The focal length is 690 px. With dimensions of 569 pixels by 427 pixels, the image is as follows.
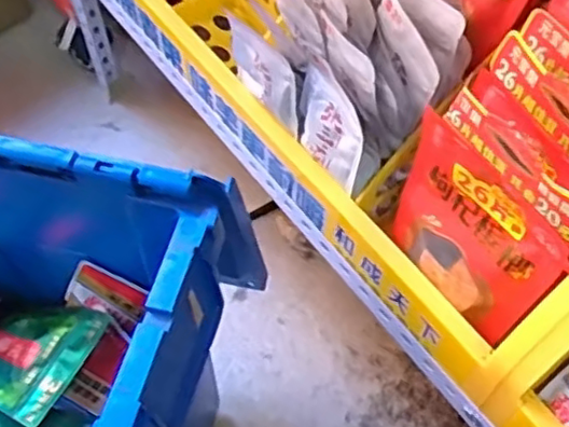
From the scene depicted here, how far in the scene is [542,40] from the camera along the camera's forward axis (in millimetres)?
428

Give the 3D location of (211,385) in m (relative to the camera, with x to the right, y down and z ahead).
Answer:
(-0.072, 0.171, 0.682)

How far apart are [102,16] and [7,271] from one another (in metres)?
0.392

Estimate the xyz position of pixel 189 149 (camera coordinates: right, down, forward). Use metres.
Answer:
(-0.109, -0.073, 0.819)

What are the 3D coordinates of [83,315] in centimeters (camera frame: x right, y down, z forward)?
(-15.1, 7.8, 52.9)

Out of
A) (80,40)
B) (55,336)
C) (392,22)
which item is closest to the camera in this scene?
(392,22)

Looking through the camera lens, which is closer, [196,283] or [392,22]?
[196,283]

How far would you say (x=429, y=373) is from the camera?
497mm

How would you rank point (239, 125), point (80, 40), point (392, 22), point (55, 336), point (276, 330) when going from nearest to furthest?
point (392, 22)
point (55, 336)
point (239, 125)
point (276, 330)
point (80, 40)

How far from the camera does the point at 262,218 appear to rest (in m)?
0.814

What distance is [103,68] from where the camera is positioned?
91.8cm

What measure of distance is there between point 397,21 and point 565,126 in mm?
134

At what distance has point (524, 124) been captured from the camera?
16.78 inches

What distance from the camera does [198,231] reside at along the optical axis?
41.1 centimetres

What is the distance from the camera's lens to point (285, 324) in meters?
0.759

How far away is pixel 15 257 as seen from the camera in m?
0.592

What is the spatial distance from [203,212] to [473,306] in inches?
7.60

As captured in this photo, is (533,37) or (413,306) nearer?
(533,37)

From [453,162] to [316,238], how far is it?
16.3 centimetres

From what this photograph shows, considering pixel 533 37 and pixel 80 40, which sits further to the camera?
pixel 80 40

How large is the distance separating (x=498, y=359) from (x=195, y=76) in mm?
361

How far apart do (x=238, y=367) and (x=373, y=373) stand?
143 mm

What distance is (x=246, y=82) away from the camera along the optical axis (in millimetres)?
566
